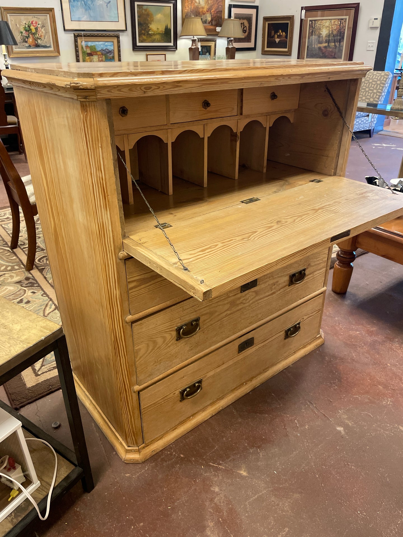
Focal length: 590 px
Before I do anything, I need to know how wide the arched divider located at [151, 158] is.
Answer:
0.16 meters
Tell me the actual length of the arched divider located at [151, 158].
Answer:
0.23 meters
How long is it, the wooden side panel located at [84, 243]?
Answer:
1.15 meters
